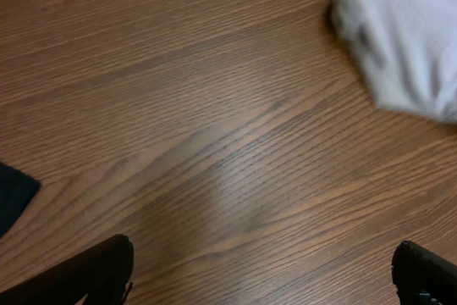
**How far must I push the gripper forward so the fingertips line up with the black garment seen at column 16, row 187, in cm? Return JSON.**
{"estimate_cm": 14.7}

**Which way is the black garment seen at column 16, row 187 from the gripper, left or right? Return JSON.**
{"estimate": "left"}

